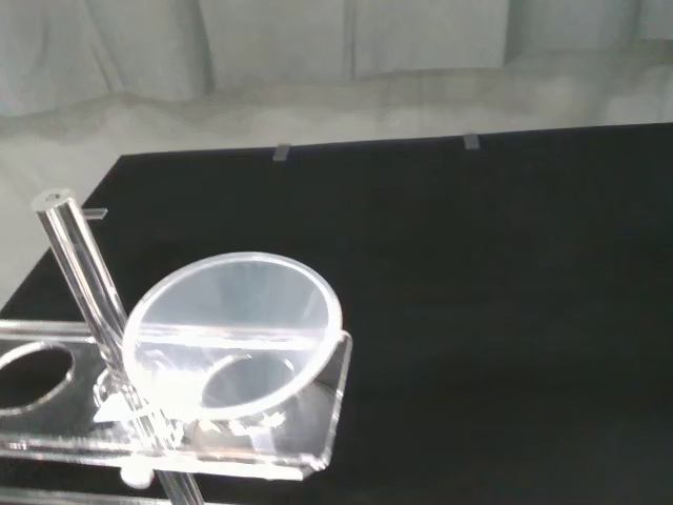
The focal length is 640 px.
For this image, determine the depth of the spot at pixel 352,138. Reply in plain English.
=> Depth: 47.4 inches.
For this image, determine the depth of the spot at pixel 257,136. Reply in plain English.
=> Depth: 47.4 inches.
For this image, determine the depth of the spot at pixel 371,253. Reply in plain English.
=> Depth: 26.6 inches.
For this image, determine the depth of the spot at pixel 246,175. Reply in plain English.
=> Depth: 33.2 inches.
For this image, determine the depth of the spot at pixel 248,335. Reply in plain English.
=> Depth: 12.2 inches.
